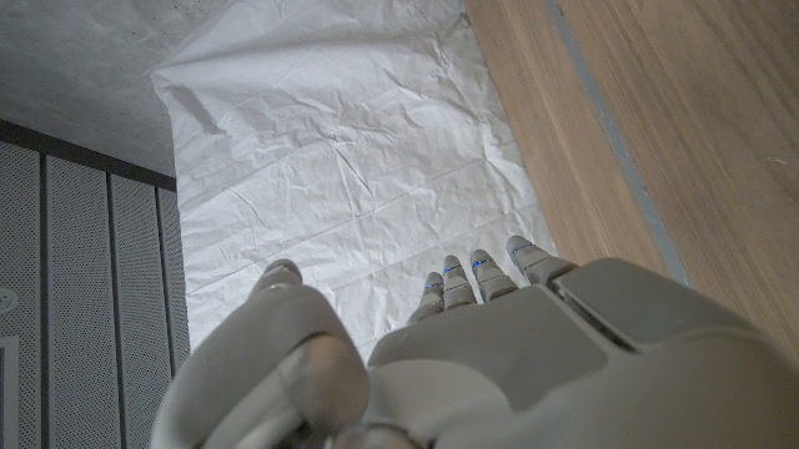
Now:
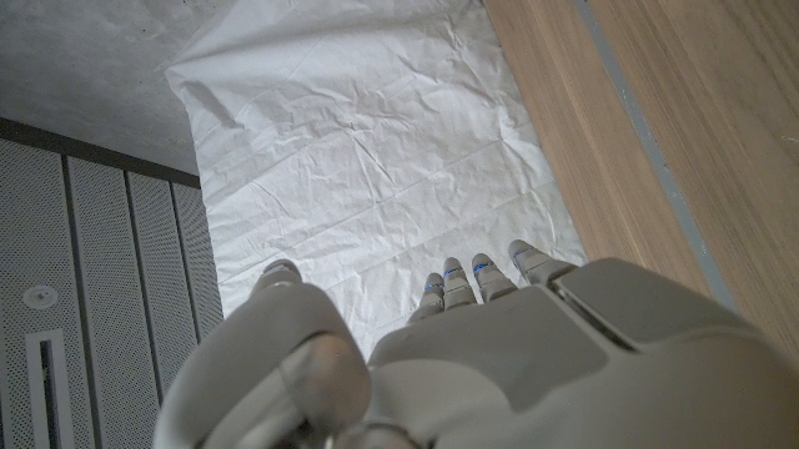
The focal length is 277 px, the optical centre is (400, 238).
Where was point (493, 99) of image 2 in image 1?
[477, 116]
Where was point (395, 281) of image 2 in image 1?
[370, 300]
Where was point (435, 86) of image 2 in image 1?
[419, 101]
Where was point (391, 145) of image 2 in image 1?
[373, 158]
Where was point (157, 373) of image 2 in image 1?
[121, 384]
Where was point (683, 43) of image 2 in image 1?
[658, 54]
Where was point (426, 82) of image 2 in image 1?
[411, 97]
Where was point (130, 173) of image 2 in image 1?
[113, 176]
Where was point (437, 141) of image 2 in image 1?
[420, 156]
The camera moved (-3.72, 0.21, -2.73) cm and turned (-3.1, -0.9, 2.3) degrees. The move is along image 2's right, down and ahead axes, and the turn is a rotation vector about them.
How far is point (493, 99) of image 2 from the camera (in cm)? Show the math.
Same point in image 1: (477, 116)
Lens distortion: small, but non-square pixels can throw off triangulation
Estimated depth ~ 57.1 cm
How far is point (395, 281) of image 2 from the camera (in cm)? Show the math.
Same point in image 1: (370, 300)
Lens distortion: small
With the camera's turn undone = (370, 300) rotated by (3.1, 0.9, -2.3) degrees = (377, 285)
Shift in x = 377 - 395 = -18 px
Pixels from centre = 377 - 400 = -23 px
Depth = (focal length * move right - pixels from centre * move ahead) / shift = (277 * (-3.72) - (-23) * (-2.73)) / (-18) = (-1030.44 - 62.79) / (-18) = -1093.23 / (-18) = 60.7 cm
